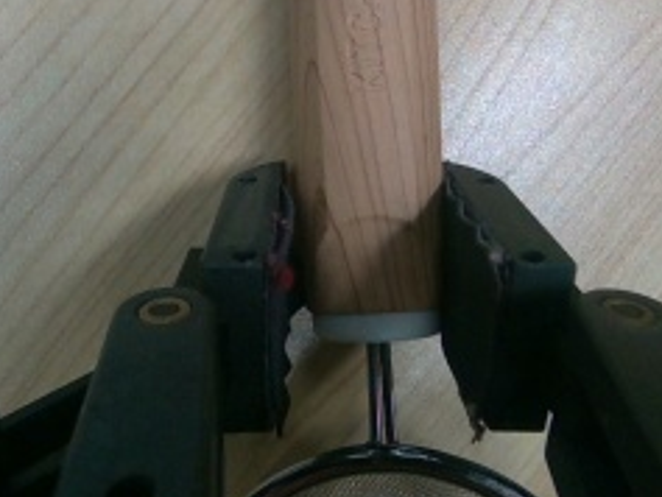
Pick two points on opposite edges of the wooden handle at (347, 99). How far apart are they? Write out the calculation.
True size ≈ 2.0 cm
Edges: (297, 101), (440, 97)
Apparent size = sqrt((440 - 297)^2 + (101 - 97)^2) = 143 px
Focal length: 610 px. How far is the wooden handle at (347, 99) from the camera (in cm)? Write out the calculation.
Distance from the camera = focal length * true size / apparent size = 610 * 2.0 / 143 = 8.5 cm
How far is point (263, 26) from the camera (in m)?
0.11
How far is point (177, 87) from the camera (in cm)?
10.8
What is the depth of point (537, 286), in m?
0.07
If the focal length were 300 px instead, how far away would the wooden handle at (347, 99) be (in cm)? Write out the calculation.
Distance from the camera = focal length * true size / apparent size = 300 * 2.0 / 143 = 4.2 cm
